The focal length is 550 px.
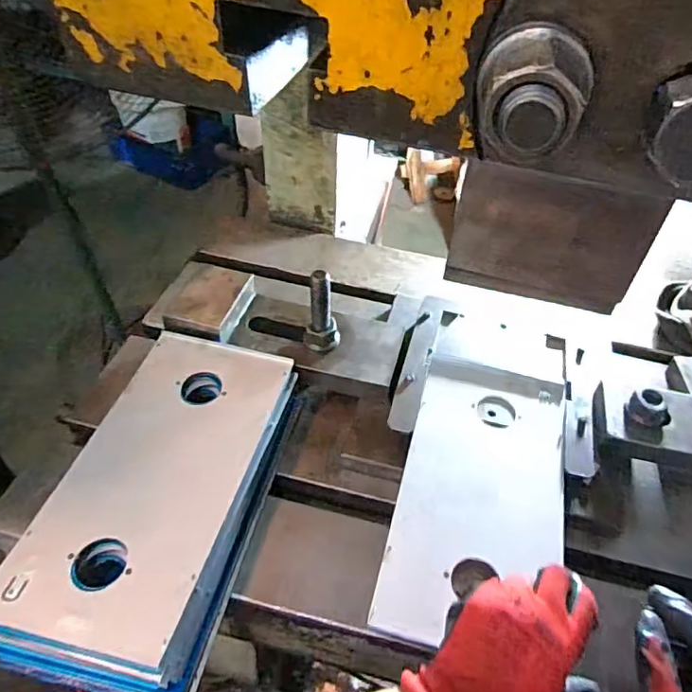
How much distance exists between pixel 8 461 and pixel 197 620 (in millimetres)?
370

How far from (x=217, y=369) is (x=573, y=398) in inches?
14.53

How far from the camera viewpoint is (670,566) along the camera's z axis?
19.75 inches

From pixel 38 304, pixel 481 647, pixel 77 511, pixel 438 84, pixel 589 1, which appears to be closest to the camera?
pixel 589 1

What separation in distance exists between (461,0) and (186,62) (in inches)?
4.23

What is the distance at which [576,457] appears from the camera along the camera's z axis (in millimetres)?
514

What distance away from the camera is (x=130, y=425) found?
0.532 m

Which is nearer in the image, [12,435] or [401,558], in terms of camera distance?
[401,558]

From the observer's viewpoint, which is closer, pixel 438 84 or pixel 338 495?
pixel 438 84

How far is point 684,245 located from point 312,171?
23.38 inches

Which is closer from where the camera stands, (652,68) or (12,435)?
(652,68)

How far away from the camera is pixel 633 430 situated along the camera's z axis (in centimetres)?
54.4

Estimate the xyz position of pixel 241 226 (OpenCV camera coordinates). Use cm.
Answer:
(-15.6, -18.8, 85.6)

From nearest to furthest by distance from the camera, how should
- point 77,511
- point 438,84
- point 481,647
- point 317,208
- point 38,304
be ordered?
1. point 438,84
2. point 481,647
3. point 77,511
4. point 38,304
5. point 317,208

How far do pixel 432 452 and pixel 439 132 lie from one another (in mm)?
368

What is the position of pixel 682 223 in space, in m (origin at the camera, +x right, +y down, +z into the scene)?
(0.539, -0.196, 0.816)

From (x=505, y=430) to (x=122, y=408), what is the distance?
37.1 cm

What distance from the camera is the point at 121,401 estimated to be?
55.2 cm

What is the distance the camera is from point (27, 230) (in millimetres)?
648

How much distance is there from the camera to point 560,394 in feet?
1.838

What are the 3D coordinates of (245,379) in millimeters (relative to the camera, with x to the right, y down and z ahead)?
(-97, 31, 563)

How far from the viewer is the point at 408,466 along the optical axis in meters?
0.507

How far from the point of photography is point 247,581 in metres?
0.495
